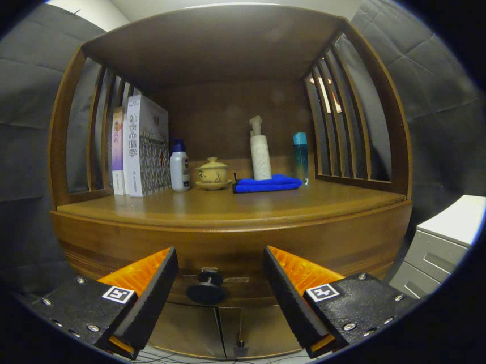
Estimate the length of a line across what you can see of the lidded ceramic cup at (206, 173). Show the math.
Physical span ≈ 7.9 cm
Edge pixels: (194, 175), (227, 172)
Span in the image = √((227 − 194)² + (175 − 172)²) = 33 px
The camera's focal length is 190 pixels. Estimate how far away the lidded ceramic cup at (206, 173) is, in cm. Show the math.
Depth = focal length × physical span / span in the image = 190 × 7.9 / 33 = 45.5 cm
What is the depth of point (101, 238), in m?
0.197
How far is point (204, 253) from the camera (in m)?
0.180
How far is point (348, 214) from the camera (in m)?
0.168
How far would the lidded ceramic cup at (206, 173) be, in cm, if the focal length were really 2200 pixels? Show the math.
Depth = focal length × physical span / span in the image = 2200 × 7.9 / 33 = 526.7 cm
